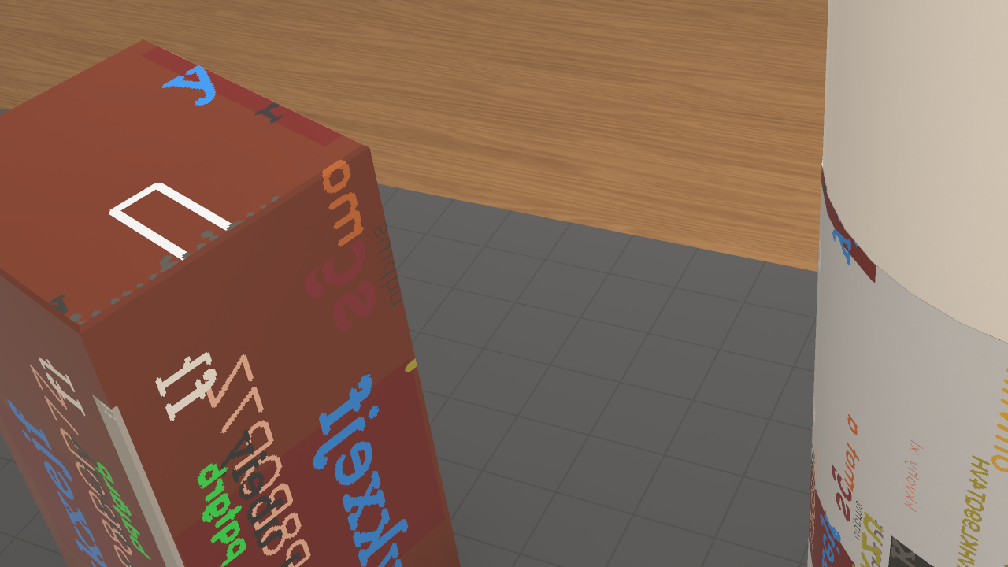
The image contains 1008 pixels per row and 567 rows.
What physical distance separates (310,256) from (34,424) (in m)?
0.075

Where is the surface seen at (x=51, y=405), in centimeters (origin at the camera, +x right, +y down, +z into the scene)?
(-8.7, 2.3, 26.4)

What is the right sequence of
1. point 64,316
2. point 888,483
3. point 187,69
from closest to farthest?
point 888,483 < point 64,316 < point 187,69

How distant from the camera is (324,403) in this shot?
0.902 ft

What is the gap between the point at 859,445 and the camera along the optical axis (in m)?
0.201

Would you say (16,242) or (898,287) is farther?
(16,242)

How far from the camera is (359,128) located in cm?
171.3

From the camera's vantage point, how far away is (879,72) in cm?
16.2

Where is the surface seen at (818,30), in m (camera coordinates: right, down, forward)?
(0.405, -0.326, 1.765)

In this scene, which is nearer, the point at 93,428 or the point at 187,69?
the point at 93,428

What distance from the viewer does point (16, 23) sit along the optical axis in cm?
205.2

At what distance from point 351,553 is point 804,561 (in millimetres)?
112

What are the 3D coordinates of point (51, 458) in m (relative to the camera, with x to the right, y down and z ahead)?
(-0.095, 0.037, 0.289)

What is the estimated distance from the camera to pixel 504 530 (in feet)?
1.156

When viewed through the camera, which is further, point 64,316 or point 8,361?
point 8,361

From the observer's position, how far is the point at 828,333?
0.203m

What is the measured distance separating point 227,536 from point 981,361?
0.513 ft

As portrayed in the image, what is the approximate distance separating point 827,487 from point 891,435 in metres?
0.032

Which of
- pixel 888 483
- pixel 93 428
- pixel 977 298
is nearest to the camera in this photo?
pixel 977 298

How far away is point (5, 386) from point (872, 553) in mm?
176

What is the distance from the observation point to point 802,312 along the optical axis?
0.403 m

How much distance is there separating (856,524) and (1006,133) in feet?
0.270

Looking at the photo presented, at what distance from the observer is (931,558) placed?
19.6 centimetres
